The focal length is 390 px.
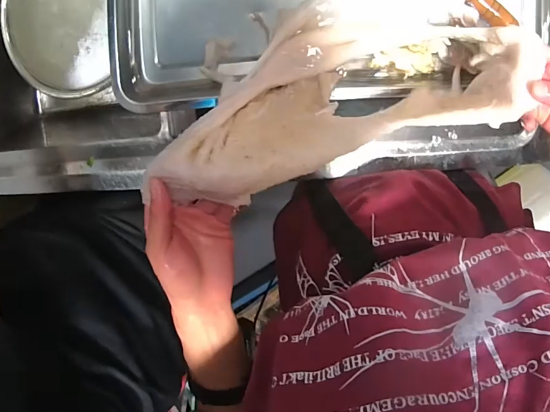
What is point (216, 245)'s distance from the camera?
1.116 ft

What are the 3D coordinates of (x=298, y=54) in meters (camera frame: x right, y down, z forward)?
(0.023, -0.174, 0.426)

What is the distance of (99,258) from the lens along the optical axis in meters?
0.421

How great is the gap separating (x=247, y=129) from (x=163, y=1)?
237mm

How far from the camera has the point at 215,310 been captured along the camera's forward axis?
1.095 ft

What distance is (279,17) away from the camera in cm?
41.9

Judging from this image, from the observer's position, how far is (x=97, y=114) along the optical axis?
803 millimetres

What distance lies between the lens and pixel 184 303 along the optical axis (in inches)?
12.77

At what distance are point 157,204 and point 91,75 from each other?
0.475 m

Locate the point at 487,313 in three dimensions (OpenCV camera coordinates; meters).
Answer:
(0.142, 0.079, 0.234)

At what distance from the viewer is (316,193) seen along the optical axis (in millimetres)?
497

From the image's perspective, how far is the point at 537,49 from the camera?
27.5 cm

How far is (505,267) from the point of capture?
10.10 inches

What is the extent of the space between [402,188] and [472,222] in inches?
3.41

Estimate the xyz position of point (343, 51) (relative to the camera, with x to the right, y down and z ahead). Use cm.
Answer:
(7.7, -18.1, 42.6)
